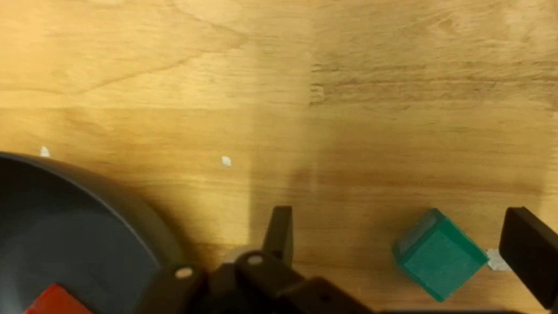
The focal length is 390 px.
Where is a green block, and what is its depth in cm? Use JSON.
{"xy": [441, 260], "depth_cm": 19.5}
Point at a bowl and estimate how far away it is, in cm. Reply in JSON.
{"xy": [88, 234], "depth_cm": 23.0}
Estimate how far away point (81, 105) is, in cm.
21.7
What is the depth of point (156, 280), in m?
0.10
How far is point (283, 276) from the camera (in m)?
0.11
